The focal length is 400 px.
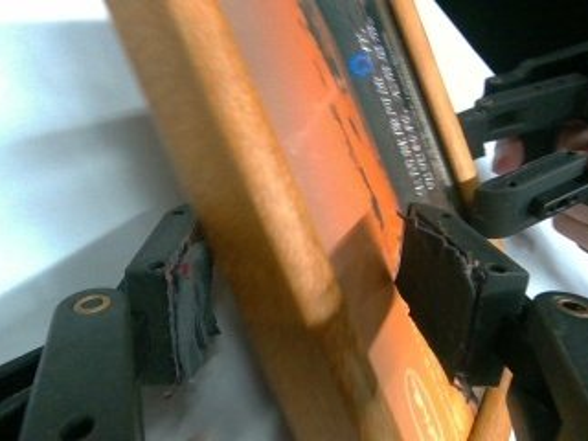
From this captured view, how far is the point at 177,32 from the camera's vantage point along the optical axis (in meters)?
0.069

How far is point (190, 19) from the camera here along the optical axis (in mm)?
69

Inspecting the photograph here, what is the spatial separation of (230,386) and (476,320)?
2.55 inches

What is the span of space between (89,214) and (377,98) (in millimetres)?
96

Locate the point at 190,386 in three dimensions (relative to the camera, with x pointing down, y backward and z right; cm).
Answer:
(4.2, -9.9, -2.6)

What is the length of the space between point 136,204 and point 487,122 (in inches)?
6.28

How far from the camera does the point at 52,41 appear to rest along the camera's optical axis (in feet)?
0.385

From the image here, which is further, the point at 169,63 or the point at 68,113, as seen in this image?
the point at 68,113

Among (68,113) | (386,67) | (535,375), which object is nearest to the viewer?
(535,375)

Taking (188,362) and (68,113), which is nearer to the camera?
(188,362)

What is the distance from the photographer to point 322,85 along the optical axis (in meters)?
0.116

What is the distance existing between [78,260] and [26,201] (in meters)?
0.019

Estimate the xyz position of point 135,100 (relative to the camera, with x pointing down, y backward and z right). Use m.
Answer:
(-0.039, -0.126, -0.052)

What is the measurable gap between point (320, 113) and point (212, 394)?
81mm

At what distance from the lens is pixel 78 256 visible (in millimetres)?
94

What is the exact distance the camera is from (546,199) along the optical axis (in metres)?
0.146

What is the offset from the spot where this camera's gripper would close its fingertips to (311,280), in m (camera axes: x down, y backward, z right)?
(0.009, 0.040, 0.000)

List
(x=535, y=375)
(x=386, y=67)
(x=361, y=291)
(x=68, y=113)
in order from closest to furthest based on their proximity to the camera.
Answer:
(x=535, y=375), (x=361, y=291), (x=68, y=113), (x=386, y=67)

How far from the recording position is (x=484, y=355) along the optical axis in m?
0.077

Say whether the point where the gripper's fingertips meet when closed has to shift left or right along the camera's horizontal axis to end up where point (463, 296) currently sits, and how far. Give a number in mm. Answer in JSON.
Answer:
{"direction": "right", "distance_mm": 28}

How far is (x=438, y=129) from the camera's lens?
0.510ft

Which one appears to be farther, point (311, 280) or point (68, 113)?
point (68, 113)

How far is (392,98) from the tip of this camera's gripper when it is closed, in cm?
6.2

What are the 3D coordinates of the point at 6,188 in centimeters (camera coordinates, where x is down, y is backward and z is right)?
(-0.8, -9.1, -6.9)

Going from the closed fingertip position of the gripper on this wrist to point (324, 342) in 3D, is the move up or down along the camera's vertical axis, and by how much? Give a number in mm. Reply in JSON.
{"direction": "down", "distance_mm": 20}

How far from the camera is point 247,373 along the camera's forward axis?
0.361 ft
